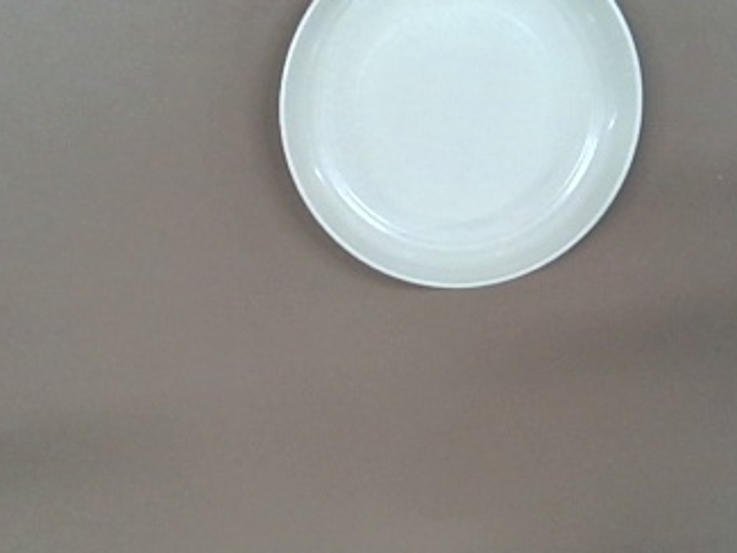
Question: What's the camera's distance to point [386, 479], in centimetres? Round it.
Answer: ~57 cm

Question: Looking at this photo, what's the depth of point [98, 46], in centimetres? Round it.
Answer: ~50 cm

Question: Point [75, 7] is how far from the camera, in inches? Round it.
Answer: ~19 in

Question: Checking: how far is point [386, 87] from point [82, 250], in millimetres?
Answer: ~207 mm

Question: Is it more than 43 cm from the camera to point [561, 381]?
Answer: yes

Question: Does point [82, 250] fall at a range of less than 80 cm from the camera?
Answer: yes

